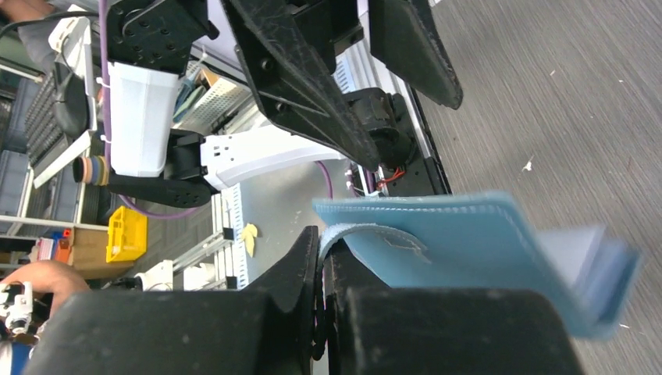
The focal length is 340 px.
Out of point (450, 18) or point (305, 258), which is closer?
point (305, 258)

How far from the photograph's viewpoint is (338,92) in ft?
0.541

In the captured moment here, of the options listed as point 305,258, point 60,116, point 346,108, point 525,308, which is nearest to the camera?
point 525,308

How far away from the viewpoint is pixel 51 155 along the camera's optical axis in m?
0.625

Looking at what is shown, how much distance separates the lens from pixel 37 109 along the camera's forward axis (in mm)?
633

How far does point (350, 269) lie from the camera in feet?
0.303

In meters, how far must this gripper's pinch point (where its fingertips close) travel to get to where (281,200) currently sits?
0.575

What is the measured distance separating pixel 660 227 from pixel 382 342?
438 millimetres

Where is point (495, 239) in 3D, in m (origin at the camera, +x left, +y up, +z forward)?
(-0.053, -0.015, 0.106)

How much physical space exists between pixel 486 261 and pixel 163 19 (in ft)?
0.819

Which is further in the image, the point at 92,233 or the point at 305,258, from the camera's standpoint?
the point at 92,233

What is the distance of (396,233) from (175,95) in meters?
0.275

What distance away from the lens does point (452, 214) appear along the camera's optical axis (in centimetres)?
10.7

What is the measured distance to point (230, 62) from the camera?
61.2 centimetres

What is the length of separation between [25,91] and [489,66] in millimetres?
4052

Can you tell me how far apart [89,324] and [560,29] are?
1.800 feet

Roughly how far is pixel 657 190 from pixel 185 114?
939 millimetres

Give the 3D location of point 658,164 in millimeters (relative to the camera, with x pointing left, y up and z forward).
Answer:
(-335, 28, 338)

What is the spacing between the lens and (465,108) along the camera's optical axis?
0.486 meters

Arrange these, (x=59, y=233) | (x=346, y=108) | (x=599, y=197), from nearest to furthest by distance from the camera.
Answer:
1. (x=346, y=108)
2. (x=599, y=197)
3. (x=59, y=233)

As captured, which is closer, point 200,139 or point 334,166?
point 200,139

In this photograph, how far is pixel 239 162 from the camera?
434 millimetres

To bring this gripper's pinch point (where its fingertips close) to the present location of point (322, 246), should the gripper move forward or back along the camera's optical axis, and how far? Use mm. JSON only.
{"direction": "back", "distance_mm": 36}

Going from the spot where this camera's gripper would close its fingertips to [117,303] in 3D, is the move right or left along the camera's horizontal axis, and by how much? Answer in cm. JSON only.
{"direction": "left", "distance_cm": 1.8}

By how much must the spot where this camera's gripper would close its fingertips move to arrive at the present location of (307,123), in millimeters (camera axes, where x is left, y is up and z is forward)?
(9, 58, 50)

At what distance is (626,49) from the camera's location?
0.374 metres

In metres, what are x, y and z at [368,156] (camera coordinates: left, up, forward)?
(-0.021, 0.018, 0.175)
